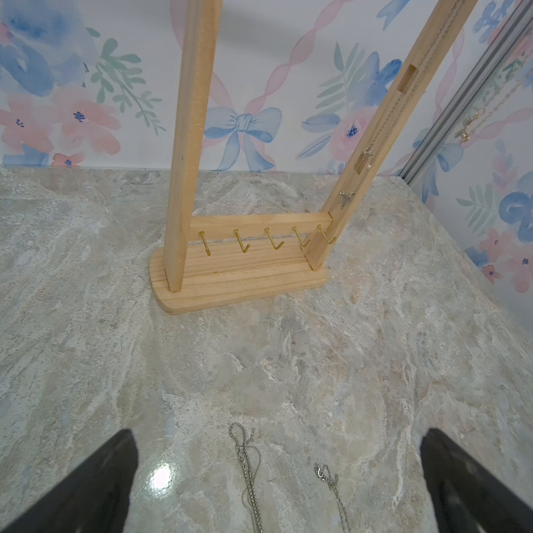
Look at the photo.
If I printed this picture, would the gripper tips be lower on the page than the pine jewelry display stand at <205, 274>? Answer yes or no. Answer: Yes.
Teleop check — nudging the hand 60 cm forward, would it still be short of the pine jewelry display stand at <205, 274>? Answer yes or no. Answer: No.
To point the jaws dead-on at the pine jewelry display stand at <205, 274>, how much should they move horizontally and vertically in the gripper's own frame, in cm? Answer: It's 9.6 cm left and 8.8 cm down.
